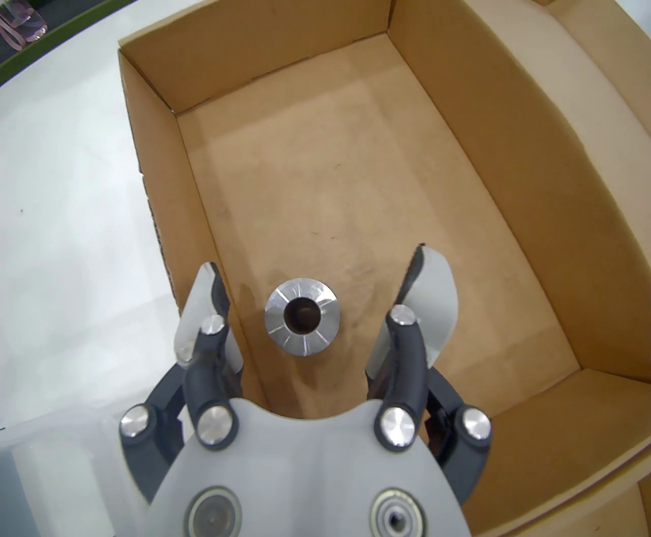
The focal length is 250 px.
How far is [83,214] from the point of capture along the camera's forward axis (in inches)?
8.10

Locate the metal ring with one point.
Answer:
(302,321)

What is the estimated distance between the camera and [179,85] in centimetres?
18.6

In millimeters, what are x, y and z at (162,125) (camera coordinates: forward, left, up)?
(171, 108, 98)

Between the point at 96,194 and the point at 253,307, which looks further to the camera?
the point at 96,194

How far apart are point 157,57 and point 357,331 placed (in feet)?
0.775

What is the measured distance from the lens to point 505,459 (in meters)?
0.112

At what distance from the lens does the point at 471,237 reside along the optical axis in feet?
0.540

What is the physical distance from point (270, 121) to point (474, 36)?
149 millimetres

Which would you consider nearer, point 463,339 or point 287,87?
point 463,339

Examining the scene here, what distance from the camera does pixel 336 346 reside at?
6.36 inches

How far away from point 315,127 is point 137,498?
30.4cm

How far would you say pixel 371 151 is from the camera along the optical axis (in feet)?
0.603

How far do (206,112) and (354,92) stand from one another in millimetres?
126

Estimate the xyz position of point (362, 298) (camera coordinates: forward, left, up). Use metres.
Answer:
(0.165, -0.032, -0.025)

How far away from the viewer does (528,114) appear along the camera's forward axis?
0.123 m

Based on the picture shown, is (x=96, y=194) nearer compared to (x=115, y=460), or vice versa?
(x=115, y=460)

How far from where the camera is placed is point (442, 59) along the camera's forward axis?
0.525 feet
